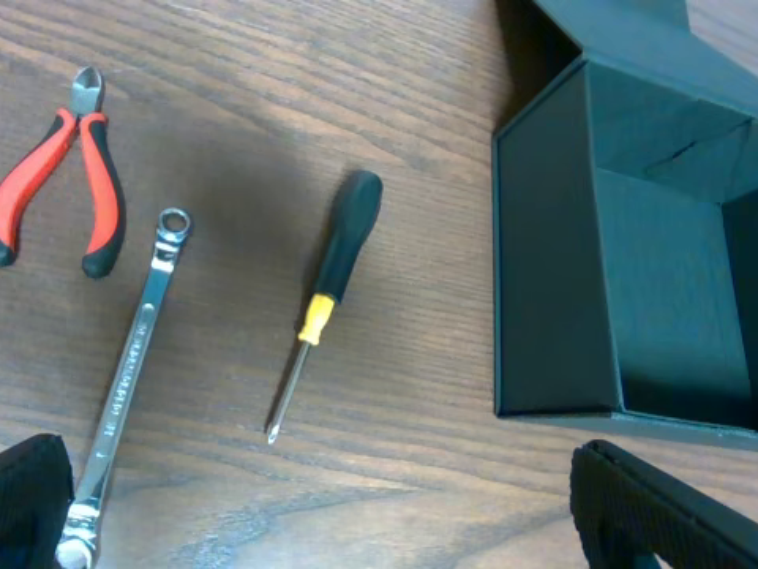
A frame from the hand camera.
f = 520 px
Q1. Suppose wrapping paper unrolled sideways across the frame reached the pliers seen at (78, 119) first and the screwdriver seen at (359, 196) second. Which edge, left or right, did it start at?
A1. Left.

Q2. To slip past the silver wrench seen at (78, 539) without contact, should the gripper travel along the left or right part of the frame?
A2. Right.

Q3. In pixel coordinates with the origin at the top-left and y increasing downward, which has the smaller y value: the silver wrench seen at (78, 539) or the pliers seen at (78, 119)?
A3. The pliers.

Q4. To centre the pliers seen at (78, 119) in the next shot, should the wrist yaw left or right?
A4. Left.

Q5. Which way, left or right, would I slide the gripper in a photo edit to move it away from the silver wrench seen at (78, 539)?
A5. Right.

